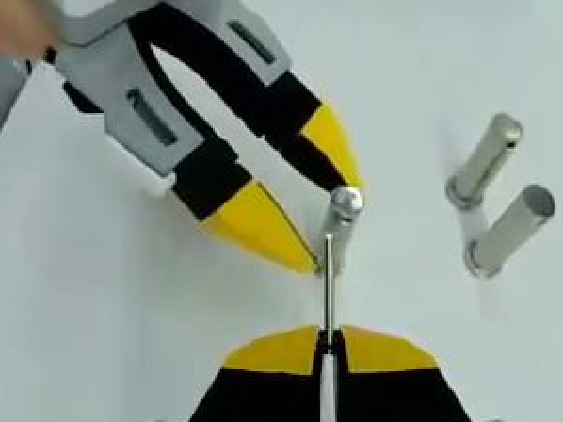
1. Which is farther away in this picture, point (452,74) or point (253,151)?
point (452,74)
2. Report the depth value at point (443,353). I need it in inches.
7.3 inches
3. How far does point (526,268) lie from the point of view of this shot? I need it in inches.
8.3 inches
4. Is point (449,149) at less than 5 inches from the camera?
no
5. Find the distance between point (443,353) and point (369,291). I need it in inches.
2.0 inches
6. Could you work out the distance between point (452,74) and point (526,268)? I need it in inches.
7.1 inches
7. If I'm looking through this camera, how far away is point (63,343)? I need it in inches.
7.0 inches
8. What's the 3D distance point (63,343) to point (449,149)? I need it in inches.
10.6 inches
